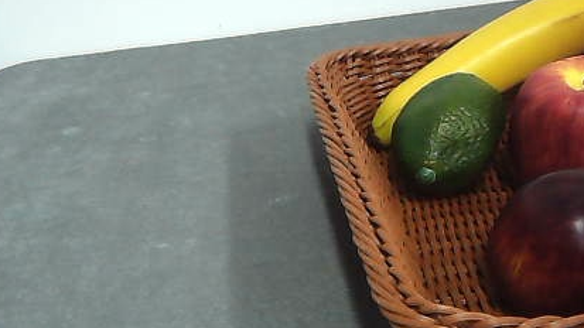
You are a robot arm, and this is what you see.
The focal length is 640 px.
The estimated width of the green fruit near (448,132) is 5 cm.
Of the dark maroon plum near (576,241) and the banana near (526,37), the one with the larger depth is the banana.
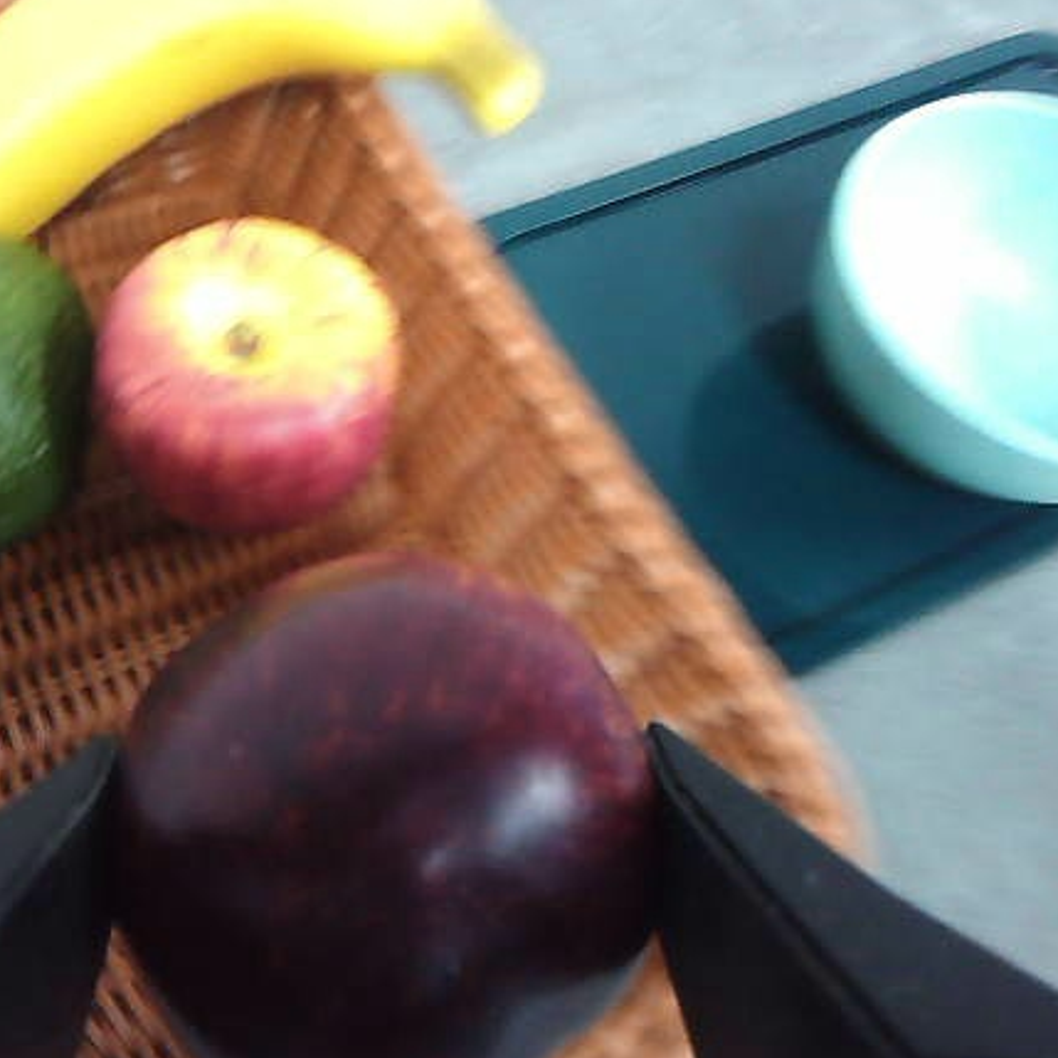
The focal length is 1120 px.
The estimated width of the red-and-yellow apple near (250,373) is 7 cm.
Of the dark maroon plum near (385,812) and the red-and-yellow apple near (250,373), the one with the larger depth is the red-and-yellow apple.
